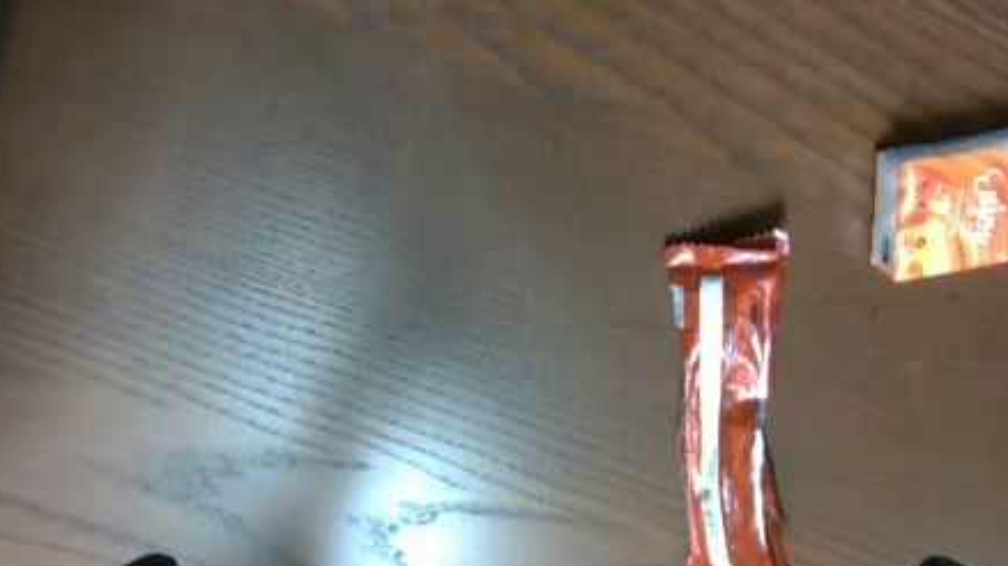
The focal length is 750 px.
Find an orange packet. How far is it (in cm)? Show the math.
Location: (974, 192)
Edge pixels: (963, 141), (984, 266)
Span in the image = sqrt((984 - 963)^2 + (266 - 141)^2) = 127 px
Actual span: about 5.2 cm
Depth = focal length * actual span / span in the image = 750 * 5.2 / 127 = 30.7 cm
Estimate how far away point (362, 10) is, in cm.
28.0
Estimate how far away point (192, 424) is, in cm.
33.0
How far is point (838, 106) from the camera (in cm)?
31.1
